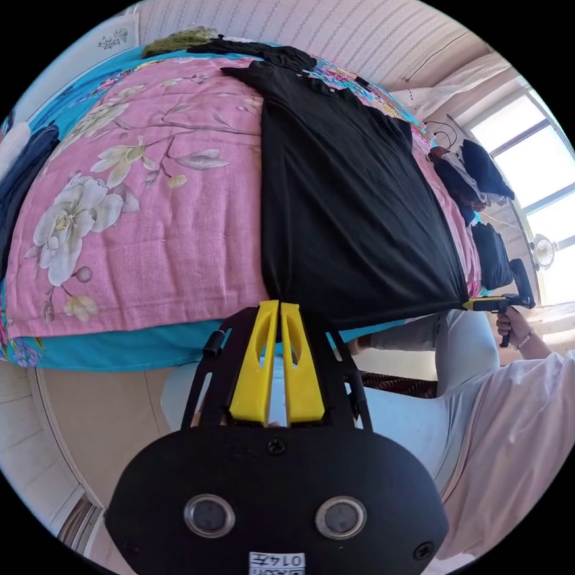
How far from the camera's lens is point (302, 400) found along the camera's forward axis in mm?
62

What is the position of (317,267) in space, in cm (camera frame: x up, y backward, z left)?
(2.2, -20.3, -3.3)

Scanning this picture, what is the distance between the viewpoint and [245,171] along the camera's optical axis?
18.7 centimetres

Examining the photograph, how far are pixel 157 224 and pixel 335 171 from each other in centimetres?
23.9

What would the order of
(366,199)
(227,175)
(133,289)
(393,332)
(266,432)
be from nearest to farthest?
(266,432) → (133,289) → (227,175) → (366,199) → (393,332)

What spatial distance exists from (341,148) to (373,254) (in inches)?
7.97

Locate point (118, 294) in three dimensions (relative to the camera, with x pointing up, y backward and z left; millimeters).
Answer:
(-3, -123, 151)

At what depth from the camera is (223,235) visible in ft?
0.543

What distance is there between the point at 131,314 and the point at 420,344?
0.807 meters

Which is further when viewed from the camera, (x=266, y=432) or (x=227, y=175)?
(x=227, y=175)

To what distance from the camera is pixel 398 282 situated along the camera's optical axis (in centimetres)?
25.5

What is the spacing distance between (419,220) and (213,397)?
16.94 inches

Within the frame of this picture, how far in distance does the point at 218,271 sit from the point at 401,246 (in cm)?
27.2

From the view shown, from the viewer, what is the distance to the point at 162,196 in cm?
14.3

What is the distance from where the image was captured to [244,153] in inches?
7.58

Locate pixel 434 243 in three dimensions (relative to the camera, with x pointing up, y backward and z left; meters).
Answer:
(0.098, -0.316, -0.312)

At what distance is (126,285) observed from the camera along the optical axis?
12.6cm

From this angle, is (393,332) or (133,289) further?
(393,332)

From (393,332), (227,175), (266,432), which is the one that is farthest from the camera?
(393,332)

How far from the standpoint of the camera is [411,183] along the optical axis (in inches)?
13.73

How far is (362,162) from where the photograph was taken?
0.282 meters

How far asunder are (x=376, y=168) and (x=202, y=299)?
14.96 inches

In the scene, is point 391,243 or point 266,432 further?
point 391,243
